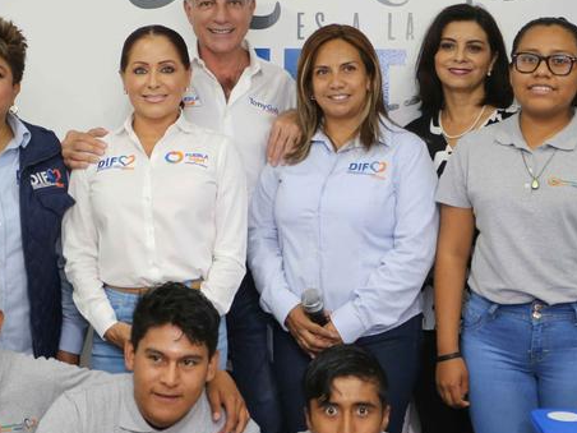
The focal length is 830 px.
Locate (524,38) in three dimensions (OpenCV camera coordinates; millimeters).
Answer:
(650, -490, 2260)

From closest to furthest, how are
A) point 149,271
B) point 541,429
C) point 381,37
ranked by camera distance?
point 541,429 < point 149,271 < point 381,37

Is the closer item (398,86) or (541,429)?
(541,429)

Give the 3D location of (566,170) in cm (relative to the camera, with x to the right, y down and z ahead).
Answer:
(73, -12, 217)

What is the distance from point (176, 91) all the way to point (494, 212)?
95 cm

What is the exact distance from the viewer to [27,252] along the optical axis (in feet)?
7.69

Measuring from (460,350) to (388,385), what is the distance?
227mm

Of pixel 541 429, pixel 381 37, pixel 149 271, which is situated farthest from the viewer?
pixel 381 37

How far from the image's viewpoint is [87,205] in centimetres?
238

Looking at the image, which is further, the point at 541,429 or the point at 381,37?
the point at 381,37

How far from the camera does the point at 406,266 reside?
7.54 ft

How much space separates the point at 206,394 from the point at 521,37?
50.3 inches

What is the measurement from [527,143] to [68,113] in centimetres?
176

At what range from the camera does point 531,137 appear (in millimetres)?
2249

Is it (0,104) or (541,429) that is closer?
(541,429)

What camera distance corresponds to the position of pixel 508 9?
301cm

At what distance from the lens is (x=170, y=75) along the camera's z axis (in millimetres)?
2354

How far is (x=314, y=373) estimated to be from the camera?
2020 millimetres

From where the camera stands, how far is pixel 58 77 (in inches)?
125

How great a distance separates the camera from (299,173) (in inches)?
95.4

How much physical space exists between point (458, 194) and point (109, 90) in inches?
58.4

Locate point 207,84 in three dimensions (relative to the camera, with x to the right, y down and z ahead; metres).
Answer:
(-0.26, -0.43, 2.73)

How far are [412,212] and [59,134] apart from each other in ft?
4.98
